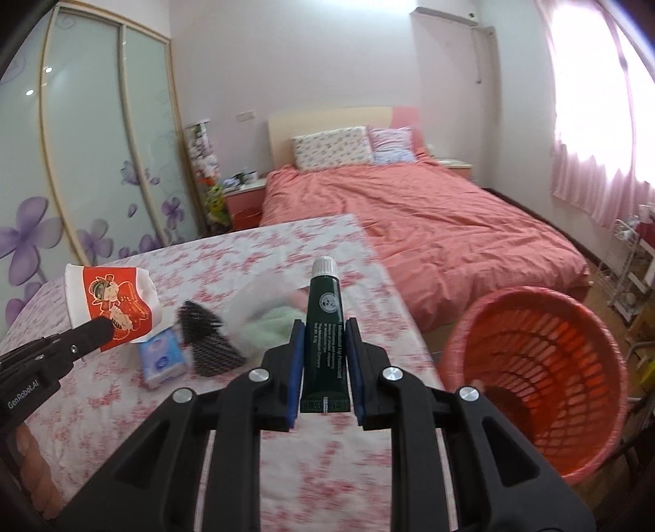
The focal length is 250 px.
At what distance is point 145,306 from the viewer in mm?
162

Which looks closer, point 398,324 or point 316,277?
point 316,277

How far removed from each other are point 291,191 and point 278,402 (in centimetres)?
171.1

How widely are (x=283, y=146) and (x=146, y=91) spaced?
1418 millimetres

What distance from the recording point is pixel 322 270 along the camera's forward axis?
0.140m

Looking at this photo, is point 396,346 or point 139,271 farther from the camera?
point 396,346

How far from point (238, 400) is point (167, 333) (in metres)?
0.256

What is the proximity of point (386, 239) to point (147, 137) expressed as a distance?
75.74 inches

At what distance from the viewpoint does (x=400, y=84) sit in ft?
6.473

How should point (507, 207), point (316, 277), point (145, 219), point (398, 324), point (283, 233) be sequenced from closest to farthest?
point (316, 277), point (398, 324), point (283, 233), point (507, 207), point (145, 219)

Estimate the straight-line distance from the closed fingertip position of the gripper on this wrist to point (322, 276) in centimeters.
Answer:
3.2

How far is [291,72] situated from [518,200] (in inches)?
108.99

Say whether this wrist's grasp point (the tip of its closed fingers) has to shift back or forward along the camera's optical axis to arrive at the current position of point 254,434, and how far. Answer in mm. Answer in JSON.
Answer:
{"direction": "back", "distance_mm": 73}

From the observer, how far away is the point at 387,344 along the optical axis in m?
0.242

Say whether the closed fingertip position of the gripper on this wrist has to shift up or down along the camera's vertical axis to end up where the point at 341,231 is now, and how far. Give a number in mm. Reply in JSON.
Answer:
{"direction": "up", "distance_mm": 103}

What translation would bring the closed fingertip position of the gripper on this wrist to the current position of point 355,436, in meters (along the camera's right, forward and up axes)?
(0.022, 0.037, -0.097)

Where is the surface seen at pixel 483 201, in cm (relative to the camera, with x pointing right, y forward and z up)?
(92.7, 123.7, 39.1)

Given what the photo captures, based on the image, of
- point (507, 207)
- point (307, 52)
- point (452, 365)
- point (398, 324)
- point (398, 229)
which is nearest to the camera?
point (452, 365)

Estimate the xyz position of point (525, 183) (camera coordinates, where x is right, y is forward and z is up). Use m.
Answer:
(2.194, 2.009, 0.925)

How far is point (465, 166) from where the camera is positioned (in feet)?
6.997

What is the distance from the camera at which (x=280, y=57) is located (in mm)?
1734

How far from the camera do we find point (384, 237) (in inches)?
38.20

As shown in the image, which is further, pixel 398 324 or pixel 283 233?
pixel 283 233

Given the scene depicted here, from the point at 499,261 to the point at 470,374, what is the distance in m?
0.554

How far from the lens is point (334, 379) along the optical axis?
0.099 metres

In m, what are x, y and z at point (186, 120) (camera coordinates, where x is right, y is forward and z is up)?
(-1.392, 1.919, 1.466)

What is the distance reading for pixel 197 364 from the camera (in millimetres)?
236
